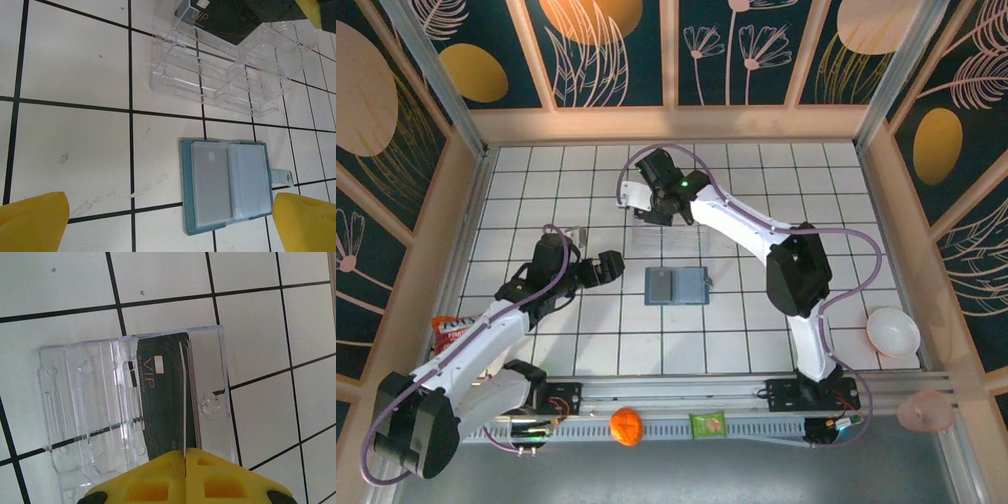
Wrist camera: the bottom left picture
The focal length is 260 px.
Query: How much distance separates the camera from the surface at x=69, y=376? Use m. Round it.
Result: Approximately 0.20 m
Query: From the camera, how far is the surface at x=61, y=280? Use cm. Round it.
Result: Approximately 20 cm
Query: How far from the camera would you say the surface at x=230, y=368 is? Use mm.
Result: Approximately 273 mm
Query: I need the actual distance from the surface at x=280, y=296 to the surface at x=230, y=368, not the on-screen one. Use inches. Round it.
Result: Approximately 4 in
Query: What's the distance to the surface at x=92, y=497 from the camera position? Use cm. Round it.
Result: Approximately 6 cm
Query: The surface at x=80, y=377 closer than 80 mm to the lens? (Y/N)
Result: N
